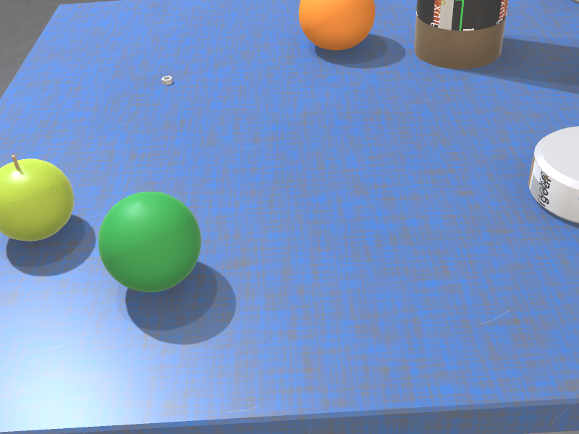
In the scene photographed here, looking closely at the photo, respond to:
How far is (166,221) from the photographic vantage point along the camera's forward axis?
41.7cm

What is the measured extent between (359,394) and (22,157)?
14.93 inches

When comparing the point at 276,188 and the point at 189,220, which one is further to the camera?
the point at 276,188

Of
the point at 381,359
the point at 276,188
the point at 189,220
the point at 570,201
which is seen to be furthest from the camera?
the point at 276,188

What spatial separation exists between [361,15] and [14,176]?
376 millimetres

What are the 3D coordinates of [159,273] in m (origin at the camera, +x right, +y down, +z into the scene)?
(-0.080, 0.035, 0.418)

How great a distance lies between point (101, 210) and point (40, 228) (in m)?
0.06

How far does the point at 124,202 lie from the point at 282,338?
13.0cm

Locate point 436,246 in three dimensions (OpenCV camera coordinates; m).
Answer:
(0.102, 0.020, 0.471)

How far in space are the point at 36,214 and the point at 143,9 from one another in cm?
45.7

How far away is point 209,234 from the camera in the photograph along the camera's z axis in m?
0.50

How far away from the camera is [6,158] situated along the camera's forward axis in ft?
1.95

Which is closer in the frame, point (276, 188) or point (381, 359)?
point (381, 359)

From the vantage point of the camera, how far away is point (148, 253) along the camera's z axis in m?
0.41

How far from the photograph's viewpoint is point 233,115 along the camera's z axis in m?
0.63

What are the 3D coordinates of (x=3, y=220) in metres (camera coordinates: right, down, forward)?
(-0.198, 0.002, 0.470)

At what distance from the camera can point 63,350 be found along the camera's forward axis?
41.8 cm

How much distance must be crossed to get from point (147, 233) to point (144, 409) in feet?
0.34

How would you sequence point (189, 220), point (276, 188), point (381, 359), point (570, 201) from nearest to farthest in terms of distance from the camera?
point (381, 359) → point (189, 220) → point (570, 201) → point (276, 188)

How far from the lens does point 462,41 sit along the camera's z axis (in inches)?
25.76

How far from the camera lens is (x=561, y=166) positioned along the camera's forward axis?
18.76 inches

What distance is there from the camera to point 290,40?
0.75m
